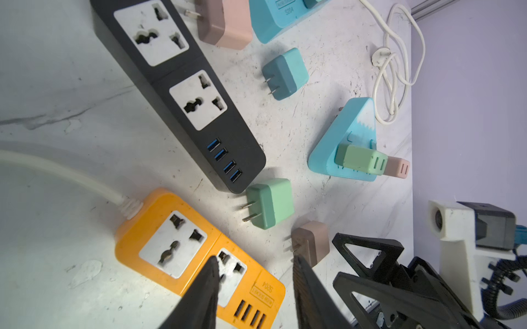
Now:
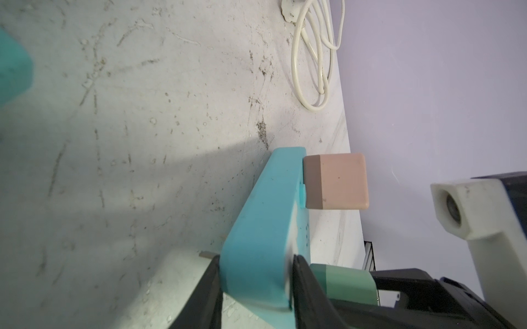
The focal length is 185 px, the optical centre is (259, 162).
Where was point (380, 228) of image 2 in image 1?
[434, 249]
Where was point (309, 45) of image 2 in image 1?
[387, 80]
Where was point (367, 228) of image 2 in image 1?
[420, 246]
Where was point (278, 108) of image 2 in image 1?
hidden
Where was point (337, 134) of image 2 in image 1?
[401, 149]
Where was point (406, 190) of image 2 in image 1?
hidden
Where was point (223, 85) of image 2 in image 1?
[337, 95]
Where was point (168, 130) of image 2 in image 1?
[317, 108]
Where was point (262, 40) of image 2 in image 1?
[357, 76]
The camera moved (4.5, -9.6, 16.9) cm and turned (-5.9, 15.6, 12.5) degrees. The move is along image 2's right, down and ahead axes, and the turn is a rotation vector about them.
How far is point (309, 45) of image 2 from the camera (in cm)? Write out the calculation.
Match in image 1: (387, 80)
Lens distortion: small, but non-square pixels can throw off triangulation
Estimated depth ≈ 29.3 cm
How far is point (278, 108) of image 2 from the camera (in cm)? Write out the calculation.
Match in image 1: hidden, so can't triangulate
Estimated depth ≈ 21.2 cm
